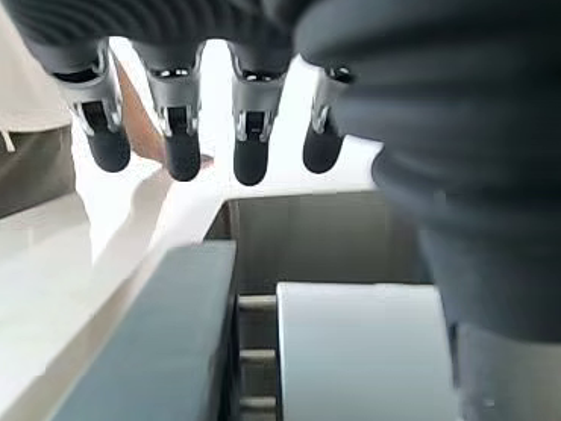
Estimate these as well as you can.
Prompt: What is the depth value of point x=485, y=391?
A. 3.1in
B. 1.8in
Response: A

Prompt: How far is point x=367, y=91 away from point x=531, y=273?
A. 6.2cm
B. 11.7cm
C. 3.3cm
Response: C

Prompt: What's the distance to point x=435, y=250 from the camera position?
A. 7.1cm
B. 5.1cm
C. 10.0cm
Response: A

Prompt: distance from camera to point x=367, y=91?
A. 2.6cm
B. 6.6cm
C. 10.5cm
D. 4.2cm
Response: B

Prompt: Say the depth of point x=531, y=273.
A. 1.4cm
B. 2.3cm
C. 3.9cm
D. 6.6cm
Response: D

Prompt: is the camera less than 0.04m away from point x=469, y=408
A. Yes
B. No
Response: B

